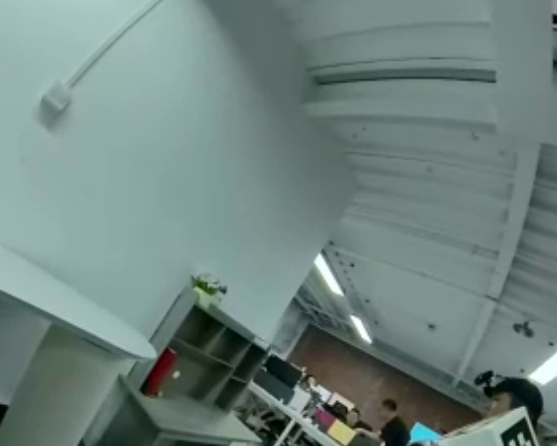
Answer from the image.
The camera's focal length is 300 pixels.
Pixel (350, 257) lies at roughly 3.393 m from the camera.
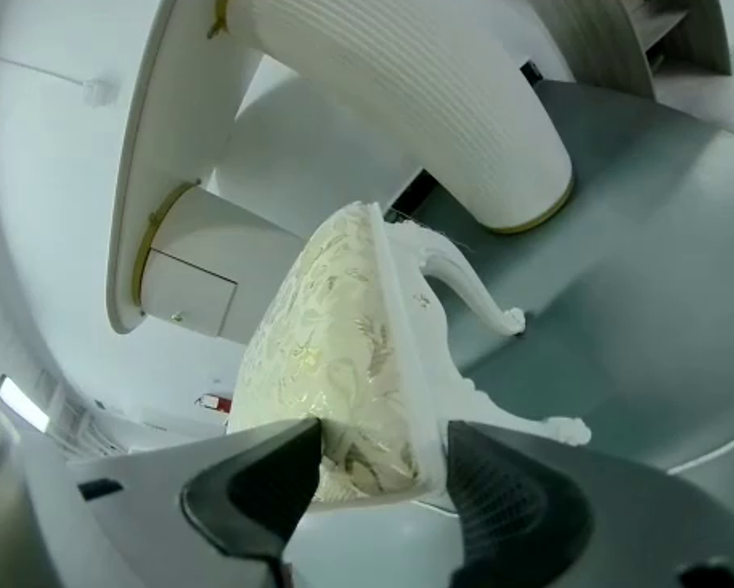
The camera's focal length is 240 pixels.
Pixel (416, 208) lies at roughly 0.981 m from the camera.
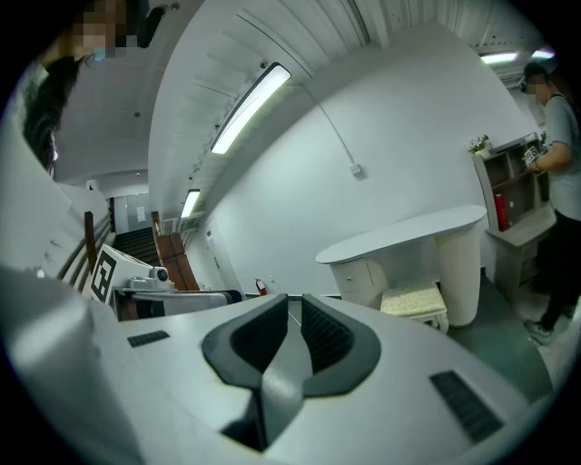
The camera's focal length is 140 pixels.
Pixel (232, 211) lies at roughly 2.302 m from the camera.
